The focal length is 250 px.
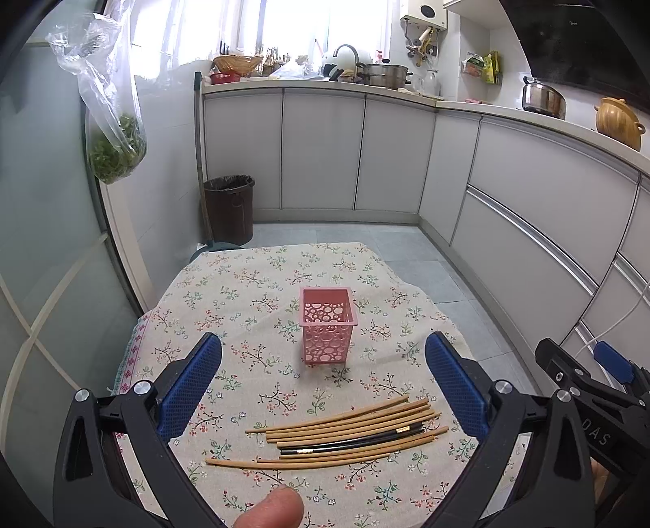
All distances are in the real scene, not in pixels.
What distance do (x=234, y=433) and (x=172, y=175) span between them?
88.5 centimetres

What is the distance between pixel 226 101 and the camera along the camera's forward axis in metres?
0.95

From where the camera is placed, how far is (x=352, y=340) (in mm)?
422

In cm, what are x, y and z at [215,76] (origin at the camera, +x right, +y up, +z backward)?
(-56.8, 98.3, -92.6)

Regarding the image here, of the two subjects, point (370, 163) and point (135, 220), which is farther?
point (370, 163)

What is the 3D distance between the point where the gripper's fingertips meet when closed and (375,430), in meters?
0.25

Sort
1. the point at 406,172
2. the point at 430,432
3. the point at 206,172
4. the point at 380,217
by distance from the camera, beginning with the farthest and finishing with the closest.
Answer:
the point at 380,217 > the point at 406,172 > the point at 206,172 > the point at 430,432

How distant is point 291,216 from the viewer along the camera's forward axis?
1.36 m

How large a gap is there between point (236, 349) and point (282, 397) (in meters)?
0.12

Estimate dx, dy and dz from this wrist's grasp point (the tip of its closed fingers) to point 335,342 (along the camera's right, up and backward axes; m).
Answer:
(0.016, -0.076, -0.221)

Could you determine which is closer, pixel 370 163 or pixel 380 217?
pixel 370 163

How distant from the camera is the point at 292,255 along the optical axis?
2.001 ft

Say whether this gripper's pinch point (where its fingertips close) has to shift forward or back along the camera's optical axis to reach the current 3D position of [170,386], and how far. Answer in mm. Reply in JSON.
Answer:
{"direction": "back", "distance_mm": 62}

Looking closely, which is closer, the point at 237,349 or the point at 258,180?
the point at 237,349

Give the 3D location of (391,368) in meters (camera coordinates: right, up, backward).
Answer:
(0.109, -0.168, -0.373)

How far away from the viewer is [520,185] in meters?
0.63

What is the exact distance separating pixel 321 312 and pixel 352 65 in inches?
59.24

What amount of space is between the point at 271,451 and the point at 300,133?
122.8 centimetres

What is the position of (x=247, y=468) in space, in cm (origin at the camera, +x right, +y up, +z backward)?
(-9.7, -25.4, -22.7)

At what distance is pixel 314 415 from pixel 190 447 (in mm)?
184

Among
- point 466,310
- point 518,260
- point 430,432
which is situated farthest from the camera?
point 466,310

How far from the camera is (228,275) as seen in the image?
1.756ft

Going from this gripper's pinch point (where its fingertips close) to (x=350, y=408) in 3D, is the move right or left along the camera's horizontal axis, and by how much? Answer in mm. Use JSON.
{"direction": "right", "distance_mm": 37}

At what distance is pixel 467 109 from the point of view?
80.1 cm

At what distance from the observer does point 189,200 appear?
0.97m

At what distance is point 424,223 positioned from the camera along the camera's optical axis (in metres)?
1.37

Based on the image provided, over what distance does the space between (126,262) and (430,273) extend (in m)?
1.11
